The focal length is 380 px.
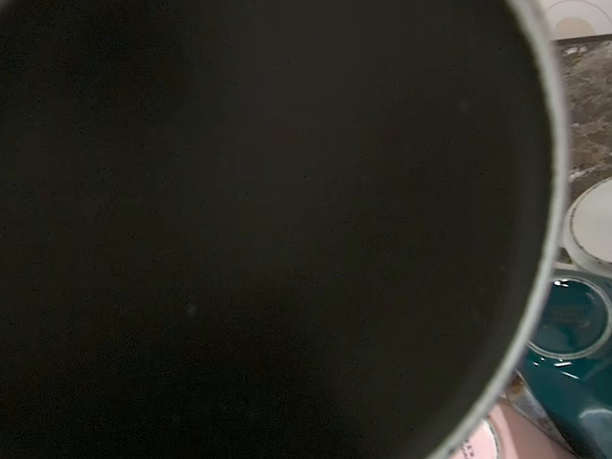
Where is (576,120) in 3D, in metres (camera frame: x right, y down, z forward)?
(0.297, -0.113, 0.406)

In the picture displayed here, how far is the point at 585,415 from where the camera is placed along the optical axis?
0.20 metres

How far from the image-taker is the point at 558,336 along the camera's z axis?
0.20 m

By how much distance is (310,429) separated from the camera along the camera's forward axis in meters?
0.08

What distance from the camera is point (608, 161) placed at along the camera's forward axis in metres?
0.36

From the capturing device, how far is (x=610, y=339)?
18.2 centimetres

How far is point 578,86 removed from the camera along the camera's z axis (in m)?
0.43

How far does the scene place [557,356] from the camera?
7.63 inches

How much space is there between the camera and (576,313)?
0.20 metres

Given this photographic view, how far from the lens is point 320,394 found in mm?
77

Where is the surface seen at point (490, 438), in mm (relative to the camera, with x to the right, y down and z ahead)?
(94, 98, 196)

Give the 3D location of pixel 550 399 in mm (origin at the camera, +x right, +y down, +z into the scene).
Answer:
(133, 86, 208)
